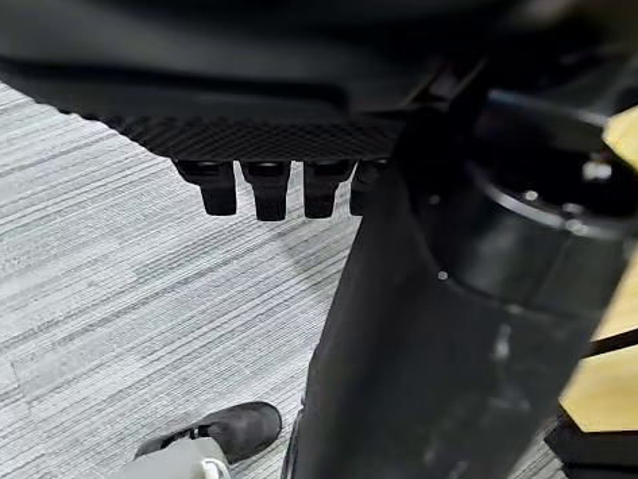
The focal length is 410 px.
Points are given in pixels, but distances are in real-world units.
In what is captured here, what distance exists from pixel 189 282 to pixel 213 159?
0.571m

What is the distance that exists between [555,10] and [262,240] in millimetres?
648

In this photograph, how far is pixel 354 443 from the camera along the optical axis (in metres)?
0.063

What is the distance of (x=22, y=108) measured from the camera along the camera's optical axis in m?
0.737

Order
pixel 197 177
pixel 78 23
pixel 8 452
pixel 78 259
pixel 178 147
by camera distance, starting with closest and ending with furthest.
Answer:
pixel 78 23
pixel 178 147
pixel 197 177
pixel 8 452
pixel 78 259

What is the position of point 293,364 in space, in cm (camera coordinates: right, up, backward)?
(-3.9, -18.8, -59.5)

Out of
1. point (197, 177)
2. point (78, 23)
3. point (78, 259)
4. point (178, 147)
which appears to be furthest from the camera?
point (78, 259)

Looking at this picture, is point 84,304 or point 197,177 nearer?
point 197,177

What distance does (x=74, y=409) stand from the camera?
0.528 metres

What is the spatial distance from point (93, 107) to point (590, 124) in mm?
65

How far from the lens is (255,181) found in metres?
0.138

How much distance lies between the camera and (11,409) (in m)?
0.517

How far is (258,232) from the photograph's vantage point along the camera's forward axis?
687 millimetres

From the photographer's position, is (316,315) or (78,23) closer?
(78,23)

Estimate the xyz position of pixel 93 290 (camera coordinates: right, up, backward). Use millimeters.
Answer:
(-346, -79, -602)

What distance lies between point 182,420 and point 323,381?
0.558 m

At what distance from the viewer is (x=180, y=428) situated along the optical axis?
0.535 m

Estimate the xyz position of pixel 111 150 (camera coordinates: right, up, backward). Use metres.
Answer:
(-0.373, 0.158, -0.721)

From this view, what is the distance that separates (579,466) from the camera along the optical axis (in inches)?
23.11

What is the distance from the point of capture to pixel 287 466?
9.2 centimetres

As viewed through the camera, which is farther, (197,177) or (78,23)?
(197,177)

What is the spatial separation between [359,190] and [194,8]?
8.2cm

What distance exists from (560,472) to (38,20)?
2.495 feet
